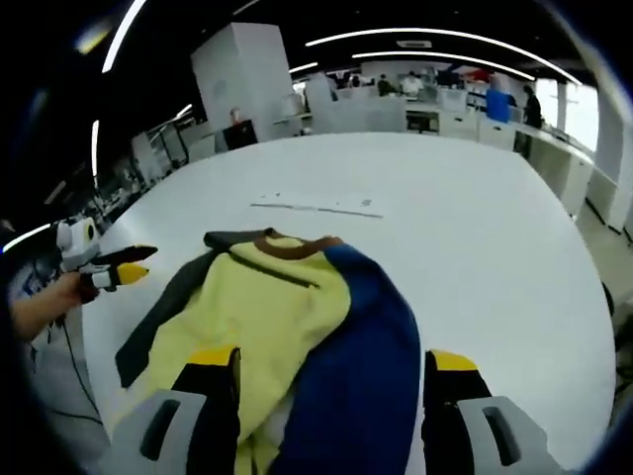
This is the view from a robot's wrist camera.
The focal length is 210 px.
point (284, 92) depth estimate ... 240.1 cm.
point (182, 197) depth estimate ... 66.2 cm.
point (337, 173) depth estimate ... 47.0 cm.
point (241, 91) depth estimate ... 192.4 cm.
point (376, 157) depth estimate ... 51.7 cm.
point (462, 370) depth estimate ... 7.1 cm.
